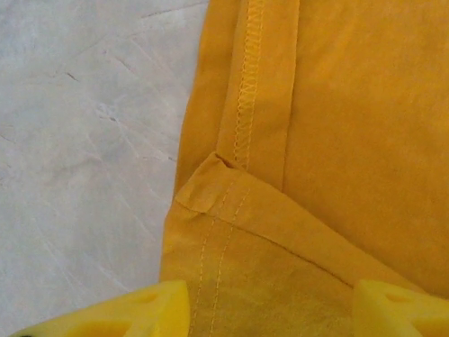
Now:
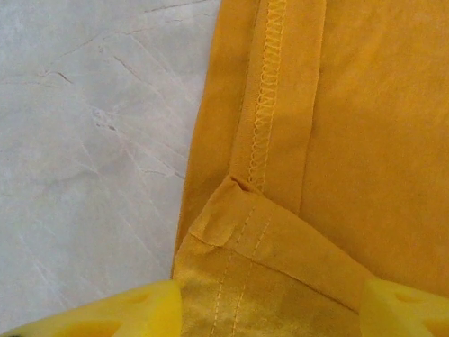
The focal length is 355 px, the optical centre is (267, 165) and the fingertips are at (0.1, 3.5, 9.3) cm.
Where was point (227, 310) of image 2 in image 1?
[210, 270]
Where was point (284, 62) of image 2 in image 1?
[264, 53]
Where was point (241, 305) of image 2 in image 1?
[222, 264]
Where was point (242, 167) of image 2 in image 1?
[227, 147]
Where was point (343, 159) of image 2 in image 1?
[322, 140]
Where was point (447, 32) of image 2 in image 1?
[415, 22]
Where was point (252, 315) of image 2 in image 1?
[233, 274]
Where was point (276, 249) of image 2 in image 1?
[254, 215]
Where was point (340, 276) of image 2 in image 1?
[316, 241]
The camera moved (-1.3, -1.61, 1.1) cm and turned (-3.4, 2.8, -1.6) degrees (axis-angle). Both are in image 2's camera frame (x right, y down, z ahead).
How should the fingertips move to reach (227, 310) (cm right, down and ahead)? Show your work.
In image 1: (210, 270)
Lens distortion: small
With the camera's turn undone = (210, 270) rotated by (3.4, -2.8, 1.6) degrees = (190, 246)
Disparity in y = 246 − 310 = -64 px
Pixels from centre = 246 − 165 = 81 px
Depth = (focal length × move down − pixels from centre × move ahead) / disparity = (355 × (-1.61) − 81 × 1.1) / (-64) = (-571.55 − 89.1) / (-64) = -660.65 / (-64) = 10.3 cm
Right of the camera = (x − centre x) × depth / focal length = (227 − 267) × 10.3 / 355 = -1.2 cm
Down from the camera = (y − centre y) × depth / focal length = (310 − 165) × 10.3 / 355 = 4.2 cm
From the fingertips = (right, down, depth) − fingertips = (-1.2, 4.2, 10.3) − (0.1, 3.5, 9.3) = (-1.3, 0.7, 1.0) cm
Between the fingers? maybe
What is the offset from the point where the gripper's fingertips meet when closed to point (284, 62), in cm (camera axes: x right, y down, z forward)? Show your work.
In image 1: (264, 53)
Lens distortion: small
With the camera's turn undone = (264, 53) rotated by (3.4, -2.8, 1.6) degrees = (250, 29)
Disparity in x = 250 − 284 = -34 px
Pixels from centre = 250 − 267 = -17 px
Depth = (focal length × move right − pixels from centre × move ahead) / disparity = (355 × (-1.3) − (-17) × 1.1) / (-34) = (-461.5 − (-18.7)) / (-34) = -442.8 / (-34) = 13.0 cm
Right of the camera = (x − centre x) × depth / focal length = (284 − 267) × 13.0 / 355 = 0.6 cm
Down from the camera = (y − centre y) × depth / focal length = (62 − 165) × 13.0 / 355 = -3.8 cm
From the fingertips = (right, down, depth) − fingertips = (0.6, -3.8, 13.0) − (0.1, 3.5, 9.3) = (0.5, -7.3, 3.7) cm
Between the fingers? no
